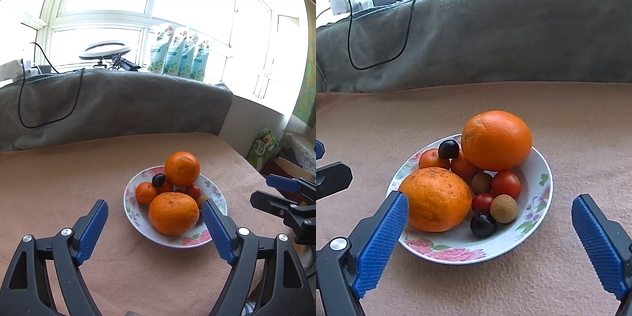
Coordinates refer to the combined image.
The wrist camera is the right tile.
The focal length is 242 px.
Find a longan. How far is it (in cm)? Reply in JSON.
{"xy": [503, 209], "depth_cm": 21.9}
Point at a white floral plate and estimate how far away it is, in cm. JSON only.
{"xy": [538, 197], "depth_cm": 22.6}
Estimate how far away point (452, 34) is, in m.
0.383
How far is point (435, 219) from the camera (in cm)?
19.8
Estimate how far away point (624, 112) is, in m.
0.336
